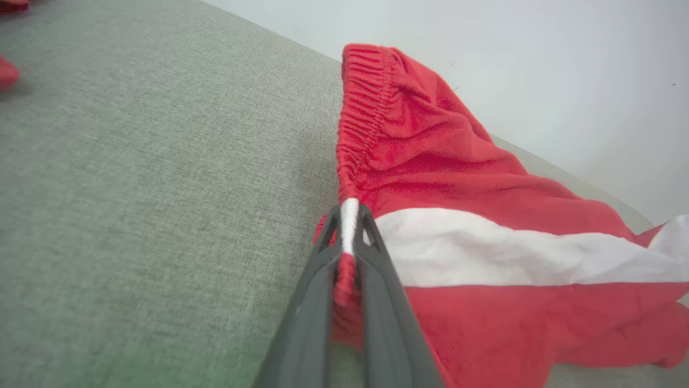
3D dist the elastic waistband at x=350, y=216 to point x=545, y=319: 4.4 inches
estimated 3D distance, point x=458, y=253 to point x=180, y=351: 4.4 inches
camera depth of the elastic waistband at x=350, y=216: 3.5 inches
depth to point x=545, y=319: 4.8 inches
